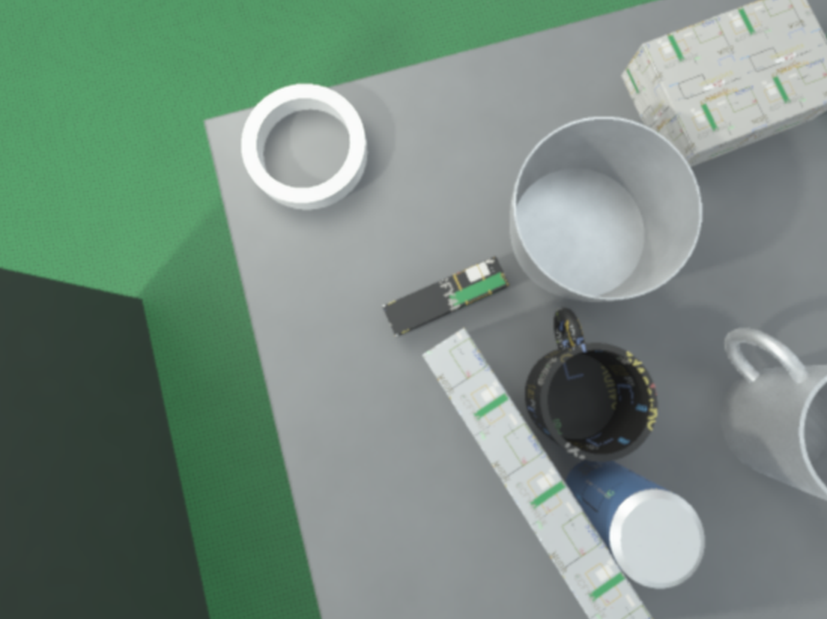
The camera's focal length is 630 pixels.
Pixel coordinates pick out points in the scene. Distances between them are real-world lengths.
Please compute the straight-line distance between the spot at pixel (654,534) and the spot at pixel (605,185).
~272mm

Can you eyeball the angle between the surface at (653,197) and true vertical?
~8°

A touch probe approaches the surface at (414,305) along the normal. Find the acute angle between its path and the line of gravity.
~0°

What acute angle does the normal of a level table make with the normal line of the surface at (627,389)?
~89°

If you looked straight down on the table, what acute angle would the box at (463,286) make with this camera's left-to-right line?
~24°

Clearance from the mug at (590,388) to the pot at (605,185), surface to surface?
~7mm

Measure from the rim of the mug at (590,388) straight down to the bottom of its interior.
~75mm

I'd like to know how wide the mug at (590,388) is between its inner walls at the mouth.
~68mm

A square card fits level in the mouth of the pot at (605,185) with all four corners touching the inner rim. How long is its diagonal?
~124mm

